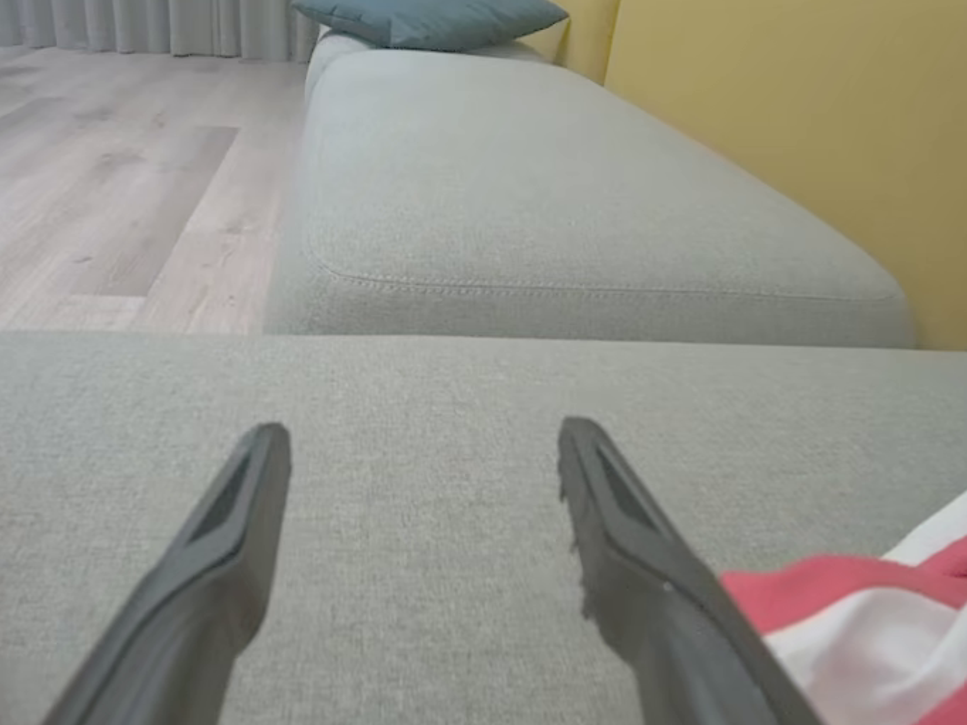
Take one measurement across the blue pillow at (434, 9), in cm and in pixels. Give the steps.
Actual span ≈ 63.3 cm
Opposite edges: (295, 9), (562, 9)
Apparent span = 562 − 295 = 267 px
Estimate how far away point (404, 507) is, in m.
0.25
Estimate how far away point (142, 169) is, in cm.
175.2
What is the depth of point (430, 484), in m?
0.26
